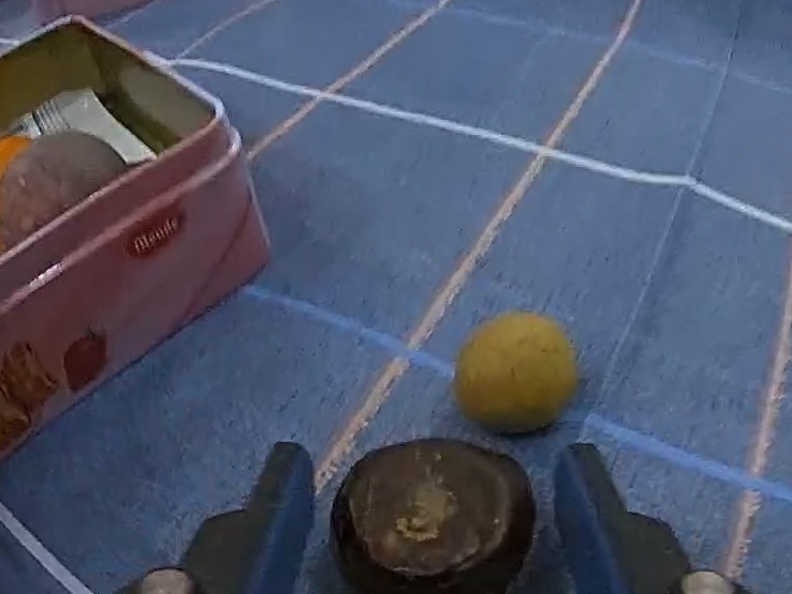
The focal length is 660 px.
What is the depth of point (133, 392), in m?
0.16
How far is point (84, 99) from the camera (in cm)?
25.4
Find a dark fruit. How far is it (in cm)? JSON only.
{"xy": [436, 516], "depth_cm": 10.8}
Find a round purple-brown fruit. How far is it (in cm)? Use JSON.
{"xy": [56, 173], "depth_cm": 15.0}
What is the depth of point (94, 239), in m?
0.14
